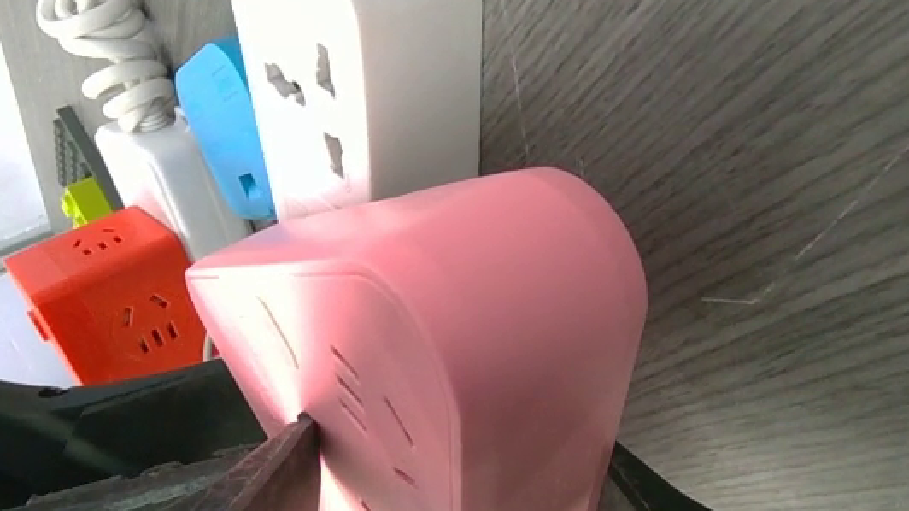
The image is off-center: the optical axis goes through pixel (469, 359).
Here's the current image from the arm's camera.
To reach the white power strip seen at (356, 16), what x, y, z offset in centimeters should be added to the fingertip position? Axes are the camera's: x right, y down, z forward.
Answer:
[-1.7, -7.9, -1.7]
